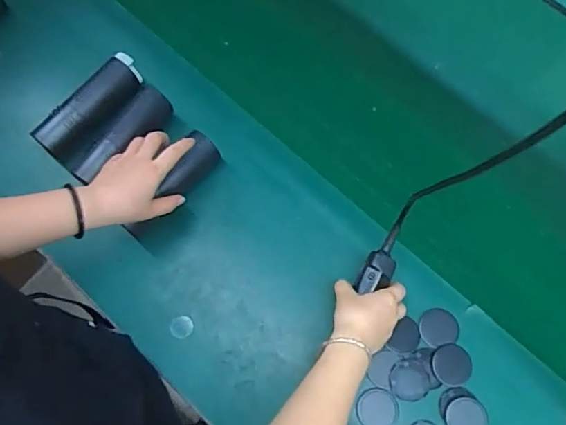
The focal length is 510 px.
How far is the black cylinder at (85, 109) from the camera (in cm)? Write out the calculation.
Edge pixels: (132, 60), (44, 148)
True size ≈ 18.1 cm
Size in pixels = √((132 − 44)² + (148 − 60)²) = 124 px
Distance = focal length × true size / size in pixels = 510 × 18.1 / 124 = 74.4 cm
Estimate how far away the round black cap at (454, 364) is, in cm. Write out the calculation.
Edge pixels: (451, 343), (451, 386)
True size ≈ 5.5 cm
Size in pixels = 386 − 343 = 43 px
Distance = focal length × true size / size in pixels = 510 × 5.5 / 43 = 65.2 cm
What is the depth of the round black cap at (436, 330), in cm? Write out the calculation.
Edge pixels: (418, 327), (459, 327)
True size ≈ 5.4 cm
Size in pixels = 459 − 418 = 41 px
Distance = focal length × true size / size in pixels = 510 × 5.4 / 41 = 67.2 cm
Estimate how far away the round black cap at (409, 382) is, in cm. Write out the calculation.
Edge pixels: (409, 357), (409, 401)
True size ≈ 5.5 cm
Size in pixels = 401 − 357 = 44 px
Distance = focal length × true size / size in pixels = 510 × 5.5 / 44 = 63.8 cm
